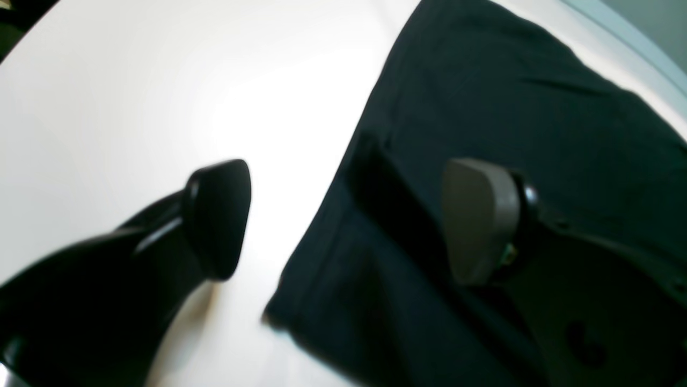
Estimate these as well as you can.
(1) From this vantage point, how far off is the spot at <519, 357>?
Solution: Somewhere near 19.3 centimetres.
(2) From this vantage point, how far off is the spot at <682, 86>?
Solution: Somewhere near 39.6 centimetres.
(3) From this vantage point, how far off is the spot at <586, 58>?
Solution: Somewhere near 36.3 centimetres.
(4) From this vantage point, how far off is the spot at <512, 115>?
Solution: Somewhere near 29.0 centimetres.
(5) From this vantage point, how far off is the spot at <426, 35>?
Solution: Somewhere near 30.3 centimetres.
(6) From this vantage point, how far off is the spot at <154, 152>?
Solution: Somewhere near 19.7 centimetres.
